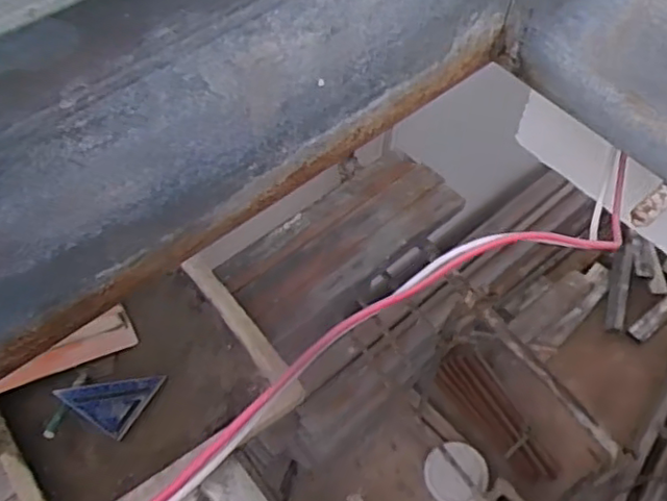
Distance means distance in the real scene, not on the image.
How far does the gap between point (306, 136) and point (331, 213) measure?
1823mm

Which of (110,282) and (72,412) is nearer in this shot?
(110,282)

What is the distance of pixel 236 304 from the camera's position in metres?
1.873

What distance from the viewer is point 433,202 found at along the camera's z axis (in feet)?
6.917

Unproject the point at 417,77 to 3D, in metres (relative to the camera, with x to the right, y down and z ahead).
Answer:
(0.042, -0.087, 0.333)

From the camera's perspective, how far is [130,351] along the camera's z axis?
1.704m

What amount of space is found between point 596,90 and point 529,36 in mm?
45

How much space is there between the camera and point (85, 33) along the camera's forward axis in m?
0.184

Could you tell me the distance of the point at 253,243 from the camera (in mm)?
1994

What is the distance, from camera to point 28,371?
57.21 inches

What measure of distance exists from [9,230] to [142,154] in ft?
0.167

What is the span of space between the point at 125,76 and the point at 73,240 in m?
0.068

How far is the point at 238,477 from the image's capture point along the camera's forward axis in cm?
153.1

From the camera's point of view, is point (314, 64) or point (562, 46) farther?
point (562, 46)

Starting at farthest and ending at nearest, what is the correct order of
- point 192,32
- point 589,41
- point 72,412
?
point 72,412 > point 589,41 > point 192,32

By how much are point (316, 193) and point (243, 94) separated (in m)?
1.877

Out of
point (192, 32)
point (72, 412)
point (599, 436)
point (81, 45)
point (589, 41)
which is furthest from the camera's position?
point (599, 436)

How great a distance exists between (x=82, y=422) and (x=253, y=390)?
0.419 meters

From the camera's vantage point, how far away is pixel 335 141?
32.0 cm

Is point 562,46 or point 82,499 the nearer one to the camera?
point 562,46

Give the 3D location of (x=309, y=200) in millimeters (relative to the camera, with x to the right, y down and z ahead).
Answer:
(-78, -159, 2115)

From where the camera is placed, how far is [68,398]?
1.489 m

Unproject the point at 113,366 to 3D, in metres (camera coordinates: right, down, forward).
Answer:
(-0.557, 0.292, 1.667)
